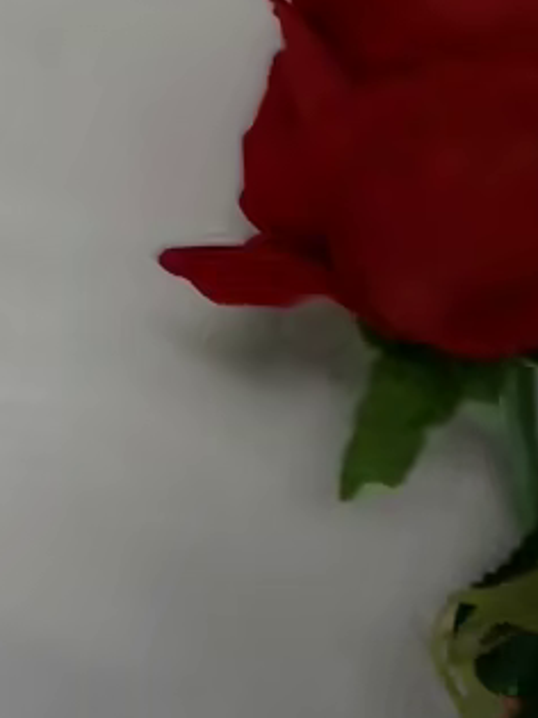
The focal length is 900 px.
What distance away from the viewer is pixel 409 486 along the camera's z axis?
0.175m

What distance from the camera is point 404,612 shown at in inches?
7.08

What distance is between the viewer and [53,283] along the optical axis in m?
0.166

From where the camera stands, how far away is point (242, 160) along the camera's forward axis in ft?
0.524

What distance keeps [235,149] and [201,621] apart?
89 millimetres

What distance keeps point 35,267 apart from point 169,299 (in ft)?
0.082

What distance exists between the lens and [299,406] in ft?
0.563

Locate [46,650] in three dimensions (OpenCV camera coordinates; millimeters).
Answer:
(-41, 53, 178)

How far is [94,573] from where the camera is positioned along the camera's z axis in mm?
176

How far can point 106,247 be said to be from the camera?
165mm

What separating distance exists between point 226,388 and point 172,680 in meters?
0.057

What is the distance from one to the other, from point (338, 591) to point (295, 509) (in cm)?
1.8

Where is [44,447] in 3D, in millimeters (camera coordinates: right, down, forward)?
(-41, 16, 171)

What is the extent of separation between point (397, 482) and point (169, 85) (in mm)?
85

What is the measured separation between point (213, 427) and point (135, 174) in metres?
0.049

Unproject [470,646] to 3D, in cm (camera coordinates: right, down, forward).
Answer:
(3.7, 5.2, 17.1)

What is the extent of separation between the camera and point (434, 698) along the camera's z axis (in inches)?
7.22

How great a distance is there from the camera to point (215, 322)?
0.551 feet
